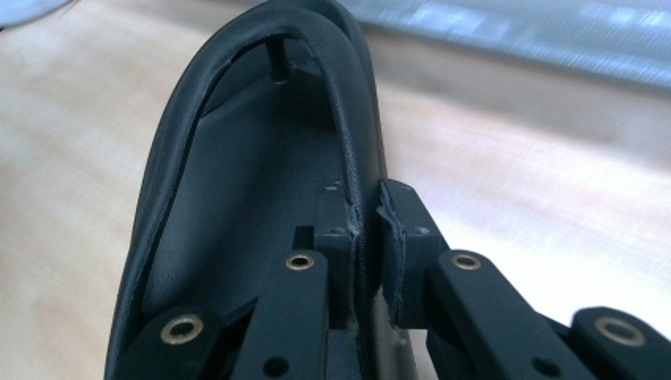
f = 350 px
1. Estimate depth: the thin black strap at (358, 170).
93 mm
2. dist the surface at (542, 113) to the surface at (68, 57)?
386 mm
3. Work out how far the thin black strap at (358, 170) is from the surface at (201, 217).
103 mm
